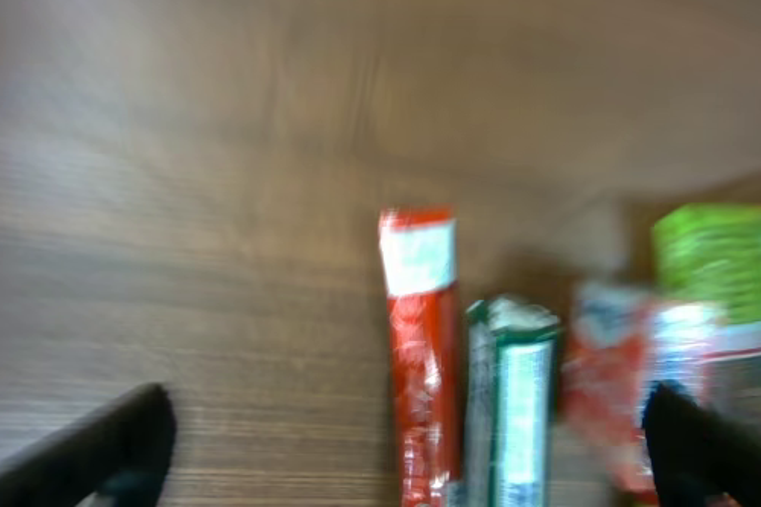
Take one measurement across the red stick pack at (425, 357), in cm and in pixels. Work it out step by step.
Real span ≈ 2.8 cm
Edge pixels: (393, 359), (456, 357)
Span in pixels = √((456 − 393)² + (359 − 357)²) = 63 px
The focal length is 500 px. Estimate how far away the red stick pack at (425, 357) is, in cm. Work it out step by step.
Depth = focal length × real span ÷ span in pixels = 500 × 2.8 ÷ 63 = 22.2 cm
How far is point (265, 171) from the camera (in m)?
0.203
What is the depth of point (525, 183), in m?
0.227
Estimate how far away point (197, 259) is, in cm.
20.0
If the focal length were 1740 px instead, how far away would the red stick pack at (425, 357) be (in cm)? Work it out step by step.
Depth = focal length × real span ÷ span in pixels = 1740 × 2.8 ÷ 63 = 77.3 cm
